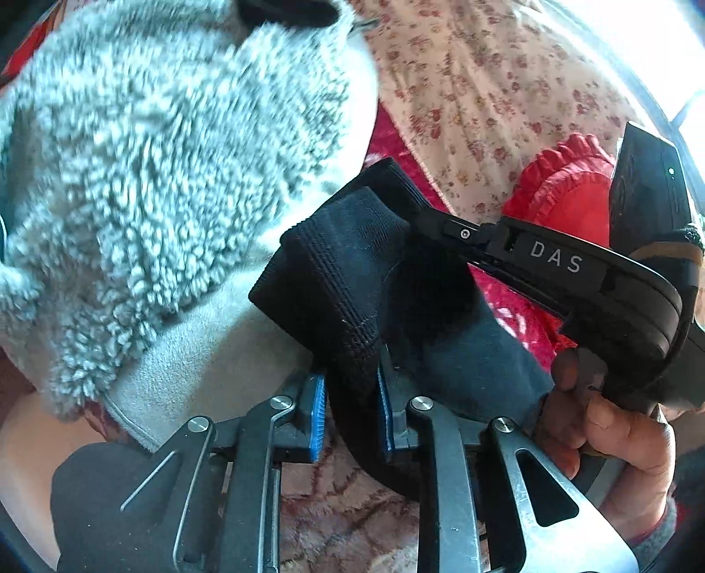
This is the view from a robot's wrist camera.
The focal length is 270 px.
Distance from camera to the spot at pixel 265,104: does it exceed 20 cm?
No
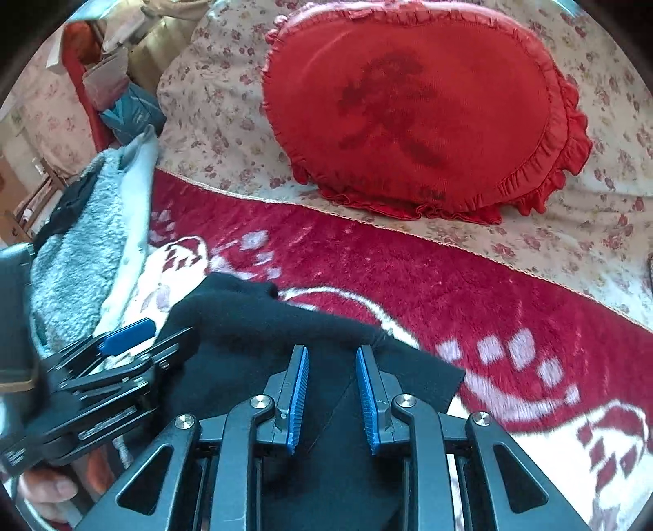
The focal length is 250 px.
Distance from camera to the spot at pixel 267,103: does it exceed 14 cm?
Yes
